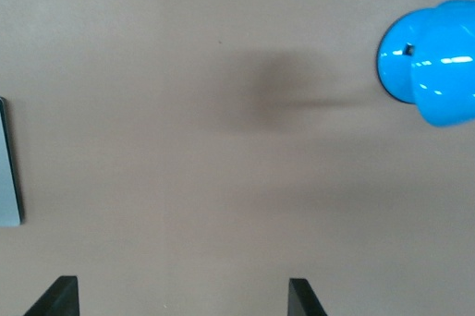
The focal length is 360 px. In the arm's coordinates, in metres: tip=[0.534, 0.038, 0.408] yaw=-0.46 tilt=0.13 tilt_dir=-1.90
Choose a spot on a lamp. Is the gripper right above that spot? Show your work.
Lamp: pixel (441, 53)
Going straight down, the gripper lands at: (196, 131)
Offset right in the picture ≈ 0.220 m
Offset up in the picture ≈ 0.107 m
Picture right, in the arm's axes = (cos(yaw), sin(yaw)) = (cos(-0.46), sin(-0.46)) = (0.896, -0.444)
Picture up, in the arm's axes = (-sin(yaw), cos(yaw)) = (0.444, 0.896)
Move = offset right · picture right + offset up · picture up = 0.220 · (0.896, -0.444) + 0.107 · (0.444, 0.896) = (0.245, -0.002) m
Target = tip + move = (0.534, 0.038) + (0.245, -0.002) = (0.779, 0.036) m
Length of the move = √(0.245² + (-0.002)²) = 0.245 m
Lined up (within 0.02 m)? 0.245 ≥ 0.02, so no
